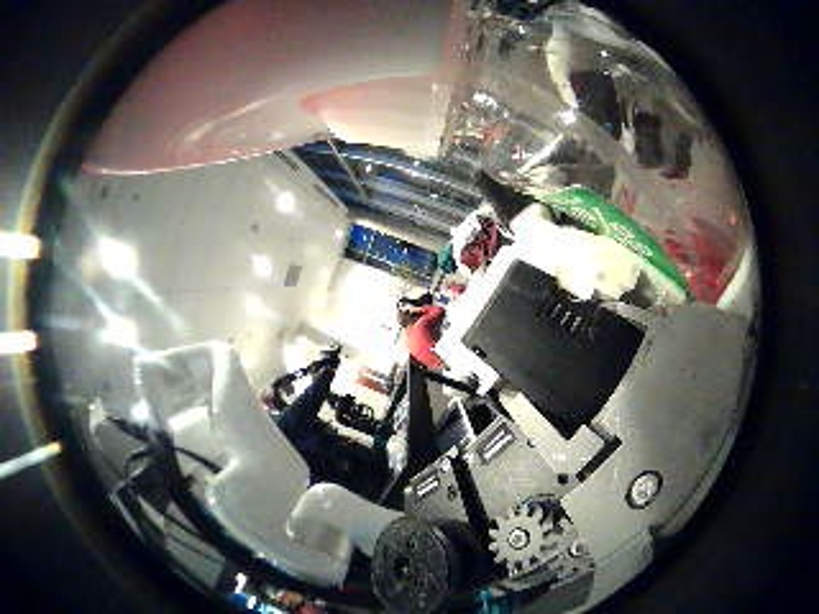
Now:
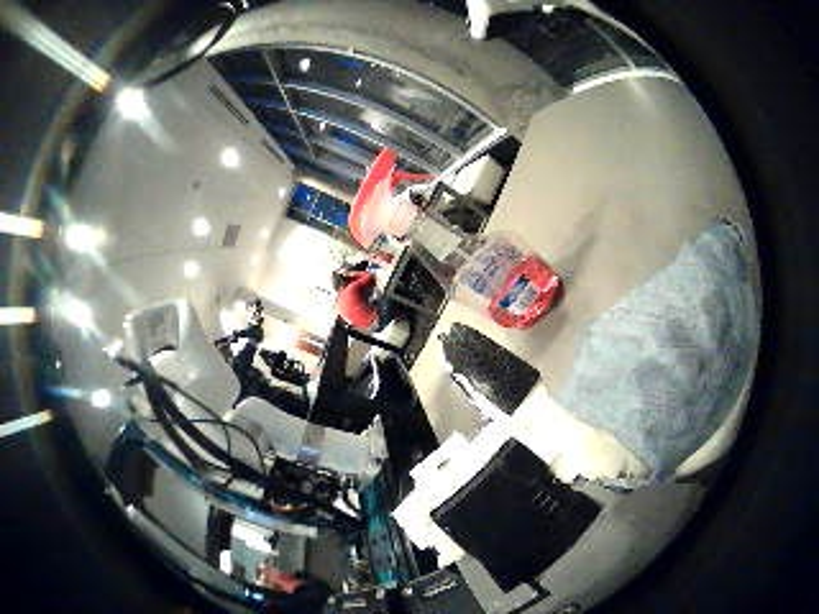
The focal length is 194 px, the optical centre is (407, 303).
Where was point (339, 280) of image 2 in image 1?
[404, 316]
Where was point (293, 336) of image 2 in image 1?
[354, 372]
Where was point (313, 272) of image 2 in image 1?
[376, 310]
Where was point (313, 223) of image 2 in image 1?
[371, 262]
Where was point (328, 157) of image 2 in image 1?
[381, 197]
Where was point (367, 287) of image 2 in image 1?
[436, 321]
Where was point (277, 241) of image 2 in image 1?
[338, 280]
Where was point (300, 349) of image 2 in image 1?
[361, 385]
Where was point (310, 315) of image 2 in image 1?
[372, 351]
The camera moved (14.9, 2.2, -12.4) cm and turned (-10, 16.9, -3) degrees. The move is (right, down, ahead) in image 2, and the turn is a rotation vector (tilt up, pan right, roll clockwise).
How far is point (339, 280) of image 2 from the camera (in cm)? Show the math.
In image 1: (404, 316)
Lens distortion: small
Corrected for the turn = (404, 316) rotated by (10, -16.9, 3) degrees = (345, 280)
Parallax in x = 345 - 339 = 6 px, too small to triangulate
Depth by eye ≈ 213.4 cm
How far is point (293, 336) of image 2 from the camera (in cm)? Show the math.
In image 1: (354, 372)
Lens distortion: too large to triangulate
Depth by eye ≈ 550.6 cm
